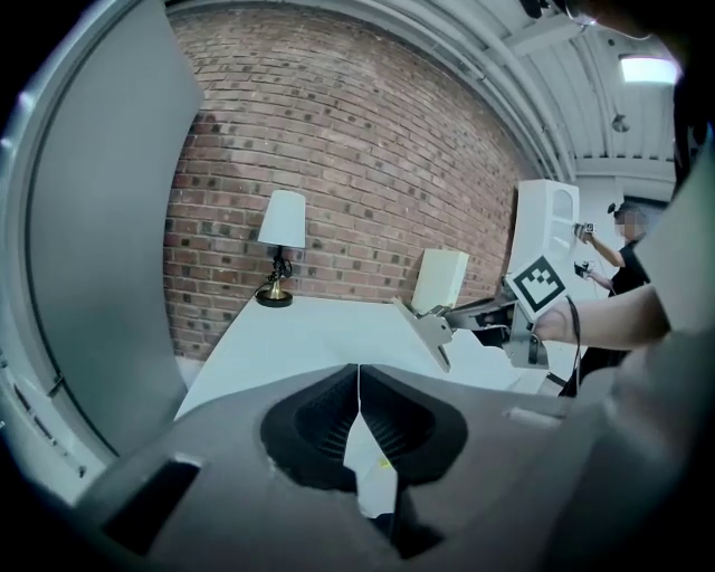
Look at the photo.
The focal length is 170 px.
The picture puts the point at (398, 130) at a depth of 65.8 centimetres.
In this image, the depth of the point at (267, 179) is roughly 54.3 centimetres.
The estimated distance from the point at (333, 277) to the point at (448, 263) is 51.7 centimetres.
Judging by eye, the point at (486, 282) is 117.5 centimetres from the camera.
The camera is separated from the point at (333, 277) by 73.4 centimetres.
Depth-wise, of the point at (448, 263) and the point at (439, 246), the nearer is the point at (448, 263).
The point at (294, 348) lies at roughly 35.8 centimetres from the camera.
